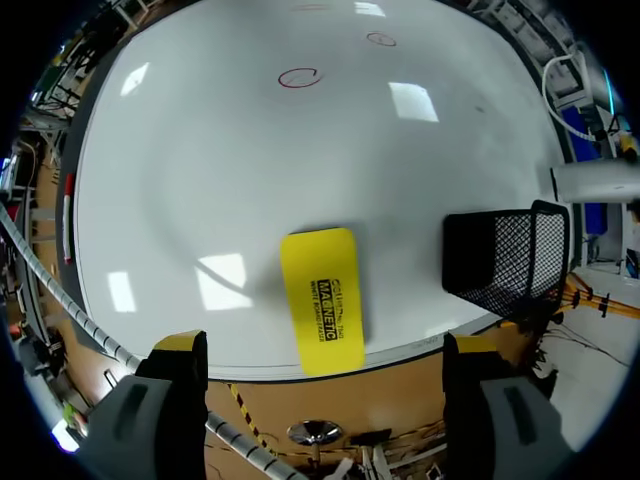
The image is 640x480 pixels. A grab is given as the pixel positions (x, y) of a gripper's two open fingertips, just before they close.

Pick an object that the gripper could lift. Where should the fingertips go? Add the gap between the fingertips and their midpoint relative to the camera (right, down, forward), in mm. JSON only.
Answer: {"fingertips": [[278, 308], [369, 295]], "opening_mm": 71, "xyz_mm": [-1, 44, 157]}

